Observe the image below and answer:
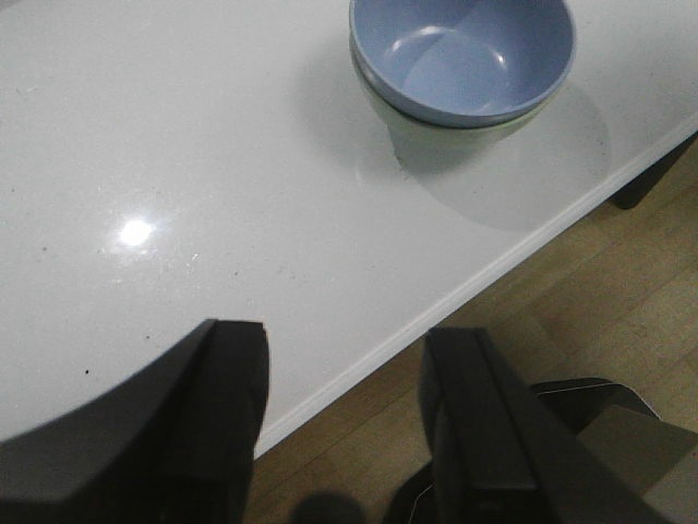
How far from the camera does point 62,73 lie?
0.398 m

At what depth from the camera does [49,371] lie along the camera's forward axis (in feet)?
1.023

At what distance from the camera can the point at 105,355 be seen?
0.315m

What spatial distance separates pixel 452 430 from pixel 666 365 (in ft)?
3.614

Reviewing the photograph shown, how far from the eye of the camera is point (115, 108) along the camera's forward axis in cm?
38.5

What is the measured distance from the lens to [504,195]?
0.347 m

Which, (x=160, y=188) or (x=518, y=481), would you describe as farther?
(x=160, y=188)

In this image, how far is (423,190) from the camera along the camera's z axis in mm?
350

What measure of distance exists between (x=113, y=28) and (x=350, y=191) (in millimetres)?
232

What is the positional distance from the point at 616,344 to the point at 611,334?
20 millimetres

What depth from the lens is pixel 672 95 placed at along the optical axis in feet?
1.225

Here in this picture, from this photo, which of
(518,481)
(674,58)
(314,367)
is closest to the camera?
(518,481)

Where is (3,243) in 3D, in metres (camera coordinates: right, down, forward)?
(-0.221, 0.004, 0.345)

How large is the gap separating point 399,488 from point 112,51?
0.831 metres

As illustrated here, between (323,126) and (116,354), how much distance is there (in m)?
0.196

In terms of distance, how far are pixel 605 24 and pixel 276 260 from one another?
0.299 meters

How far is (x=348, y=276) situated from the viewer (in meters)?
0.329

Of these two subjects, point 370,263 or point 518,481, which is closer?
point 518,481

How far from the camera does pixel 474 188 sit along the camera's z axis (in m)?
0.350

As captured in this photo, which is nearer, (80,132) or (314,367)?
(314,367)

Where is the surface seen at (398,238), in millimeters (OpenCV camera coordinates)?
(31, 1, 338)

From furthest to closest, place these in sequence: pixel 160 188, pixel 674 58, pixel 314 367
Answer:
pixel 674 58
pixel 160 188
pixel 314 367

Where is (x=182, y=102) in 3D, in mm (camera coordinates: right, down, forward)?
(-120, -97, 385)
